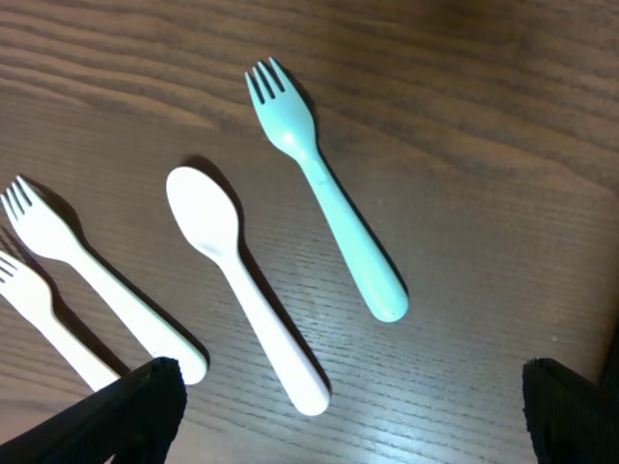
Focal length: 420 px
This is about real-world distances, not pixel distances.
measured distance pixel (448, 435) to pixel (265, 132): 204 millimetres
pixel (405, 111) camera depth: 223 millimetres
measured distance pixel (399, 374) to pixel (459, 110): 153 millimetres
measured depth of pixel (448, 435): 240 millimetres
